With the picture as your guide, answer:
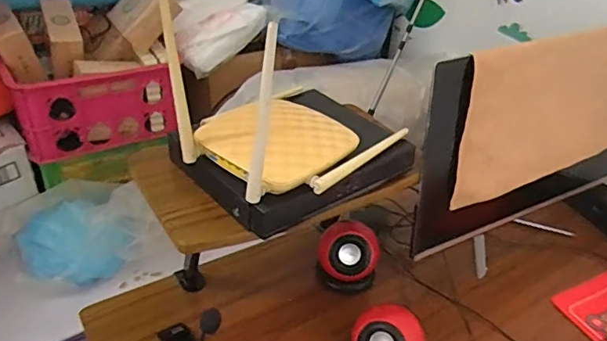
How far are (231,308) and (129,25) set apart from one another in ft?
2.036

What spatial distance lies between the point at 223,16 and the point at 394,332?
2.663 feet

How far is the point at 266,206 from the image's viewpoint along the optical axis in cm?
58.7

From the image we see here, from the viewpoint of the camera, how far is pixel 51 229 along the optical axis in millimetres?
1034

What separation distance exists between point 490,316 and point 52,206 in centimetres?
88.3

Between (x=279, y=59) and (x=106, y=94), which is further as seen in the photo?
(x=279, y=59)

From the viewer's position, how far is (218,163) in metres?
0.636

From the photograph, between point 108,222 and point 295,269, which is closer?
point 295,269

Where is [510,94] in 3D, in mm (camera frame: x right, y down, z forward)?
(304, -111, 766)

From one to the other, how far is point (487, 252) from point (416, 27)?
2.114 feet

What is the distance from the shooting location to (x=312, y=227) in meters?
0.967

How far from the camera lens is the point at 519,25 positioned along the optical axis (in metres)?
1.169

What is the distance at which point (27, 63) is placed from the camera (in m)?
1.020

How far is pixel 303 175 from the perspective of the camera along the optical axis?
600mm

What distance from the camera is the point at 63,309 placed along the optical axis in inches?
38.44

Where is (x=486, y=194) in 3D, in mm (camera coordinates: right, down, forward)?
(299, 40, 839)

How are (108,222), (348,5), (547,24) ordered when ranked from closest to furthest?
(108,222) < (547,24) < (348,5)

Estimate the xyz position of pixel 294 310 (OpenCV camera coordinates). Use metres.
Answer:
(-0.015, 0.228, 0.825)

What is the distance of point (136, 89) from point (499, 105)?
2.323 ft

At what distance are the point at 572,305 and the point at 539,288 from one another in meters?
0.060

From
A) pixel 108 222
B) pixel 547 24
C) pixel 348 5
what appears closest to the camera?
pixel 108 222

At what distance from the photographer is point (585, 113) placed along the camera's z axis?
0.888 meters

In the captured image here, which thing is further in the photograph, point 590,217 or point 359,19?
point 359,19
